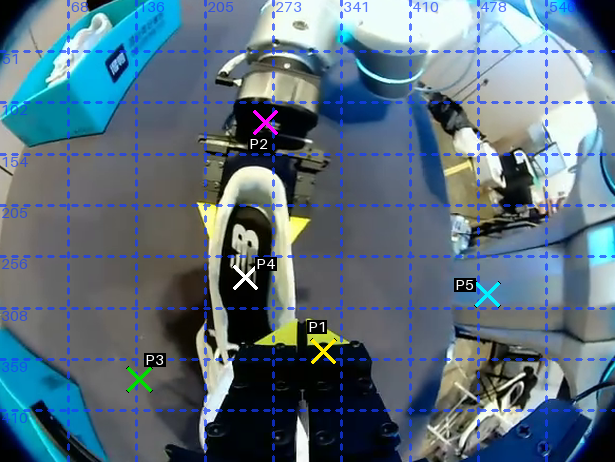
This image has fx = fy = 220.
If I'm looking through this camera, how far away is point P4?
220 mm
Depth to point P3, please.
179 mm
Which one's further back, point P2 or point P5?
point P5
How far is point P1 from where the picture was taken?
80 mm
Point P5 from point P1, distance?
666 mm
